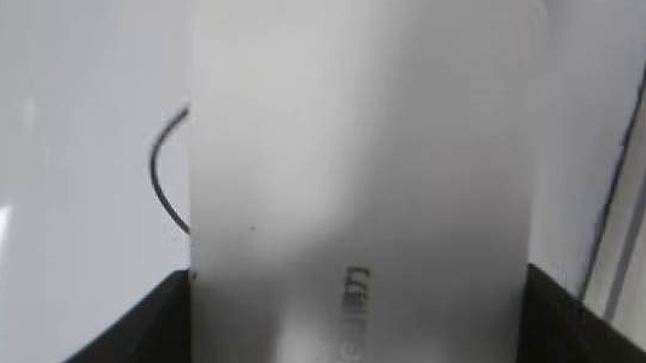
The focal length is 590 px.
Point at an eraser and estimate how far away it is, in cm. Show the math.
Location: (362, 205)
Edge pixels: (190, 215), (527, 225)
Span in the image = sqrt((527 - 190)**2 + (225 - 215)**2) = 337 px
True span ~ 6.1 cm
Distance from the camera = focal length * true span / span in the image = 590 * 6.1 / 337 = 10.7 cm
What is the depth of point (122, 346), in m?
0.09
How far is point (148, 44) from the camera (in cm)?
23.4
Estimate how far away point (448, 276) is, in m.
0.11
